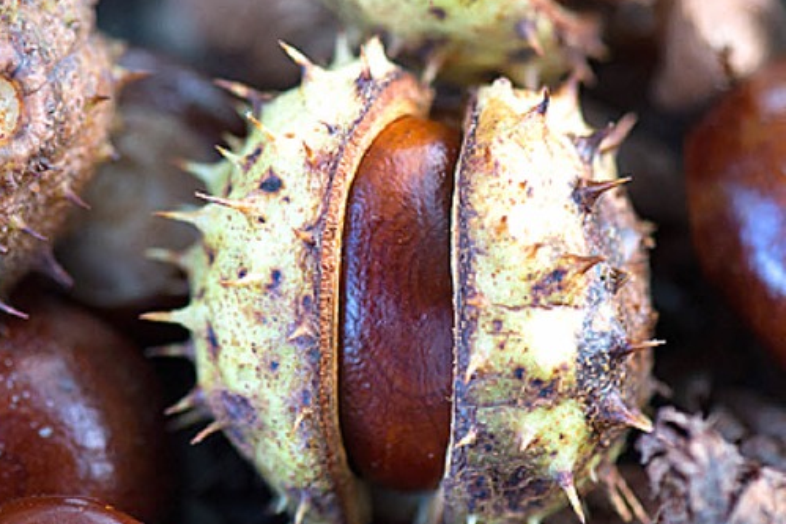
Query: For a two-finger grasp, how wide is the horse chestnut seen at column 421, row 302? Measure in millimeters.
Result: 47
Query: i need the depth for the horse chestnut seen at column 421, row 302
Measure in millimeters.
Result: 174
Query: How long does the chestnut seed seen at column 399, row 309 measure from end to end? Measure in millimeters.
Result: 36
